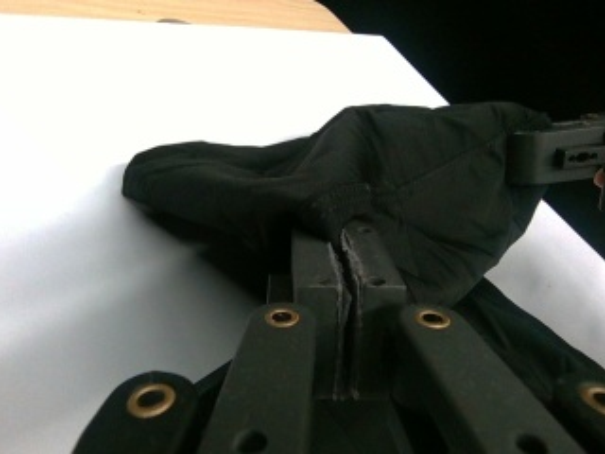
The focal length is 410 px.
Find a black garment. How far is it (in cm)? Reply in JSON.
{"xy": [399, 165], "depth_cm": 17.4}
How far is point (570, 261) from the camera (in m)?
0.35
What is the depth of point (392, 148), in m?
0.17
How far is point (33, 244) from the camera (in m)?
0.15
